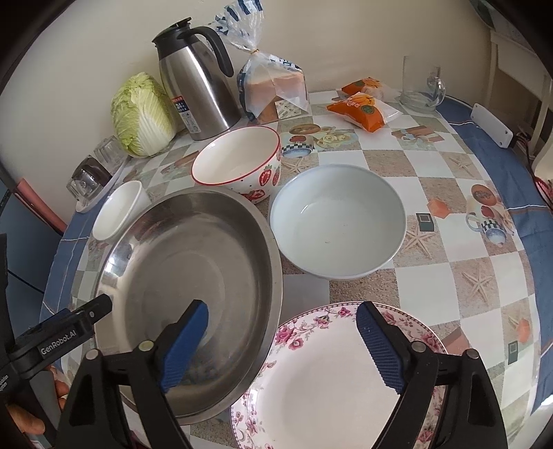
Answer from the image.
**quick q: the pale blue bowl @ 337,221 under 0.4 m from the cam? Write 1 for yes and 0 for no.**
1

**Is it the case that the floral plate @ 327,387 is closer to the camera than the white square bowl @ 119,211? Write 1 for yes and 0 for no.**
1

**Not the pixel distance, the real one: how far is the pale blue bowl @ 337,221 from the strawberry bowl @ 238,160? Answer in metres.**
0.182

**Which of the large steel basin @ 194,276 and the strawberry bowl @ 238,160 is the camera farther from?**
strawberry bowl

